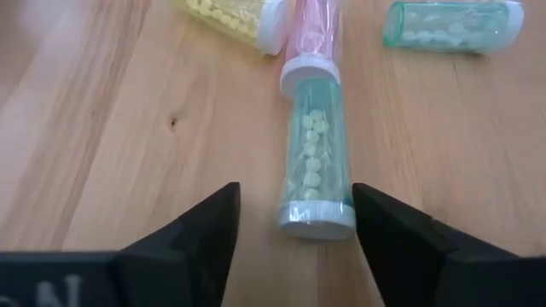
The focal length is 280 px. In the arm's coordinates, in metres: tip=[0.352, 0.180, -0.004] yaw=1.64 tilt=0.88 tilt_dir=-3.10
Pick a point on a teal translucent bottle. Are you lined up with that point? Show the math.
Teal translucent bottle: at (315, 153)
Spot straight below the gripper: (299, 199)
Error right in the image ~ 0.004 m
Error up in the image ~ 0.012 m
Image right, in the arm's axes = (cos(yaw), sin(yaw)) = (cos(1.64), sin(1.64)) = (-0.069, 0.998)
Image up, in the arm's axes = (-sin(yaw), cos(yaw)) = (-0.998, -0.069)
Move = error right * image right + error up * image up = 0.004 * (-0.069, 0.998) + 0.012 * (-0.998, -0.069) = (-0.012, 0.003) m
Target = tip + move = (0.352, 0.180) + (-0.012, 0.003) = (0.340, 0.183) m
Length of the move = sqrt((-0.012)**2 + 0.003**2) = 0.012 m
Lined up (within 0.02 m)? 0.012 < 0.02, so yes
